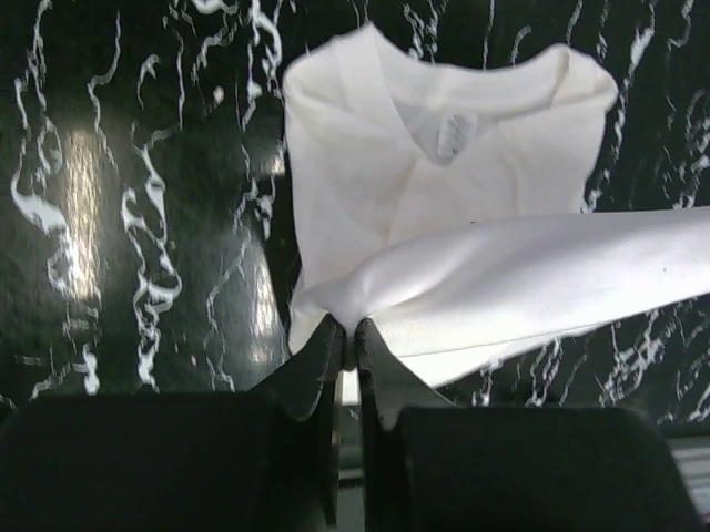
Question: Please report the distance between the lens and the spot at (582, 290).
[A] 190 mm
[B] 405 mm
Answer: A

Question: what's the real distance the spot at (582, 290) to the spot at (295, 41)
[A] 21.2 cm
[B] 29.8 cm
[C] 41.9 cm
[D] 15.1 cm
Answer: A

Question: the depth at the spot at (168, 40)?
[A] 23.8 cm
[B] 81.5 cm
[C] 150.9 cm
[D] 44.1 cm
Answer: A

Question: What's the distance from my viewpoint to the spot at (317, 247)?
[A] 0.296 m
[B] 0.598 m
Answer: A

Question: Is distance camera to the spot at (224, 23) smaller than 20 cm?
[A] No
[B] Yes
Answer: A

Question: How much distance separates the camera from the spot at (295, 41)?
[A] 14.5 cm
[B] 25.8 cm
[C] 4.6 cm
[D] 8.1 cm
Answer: B

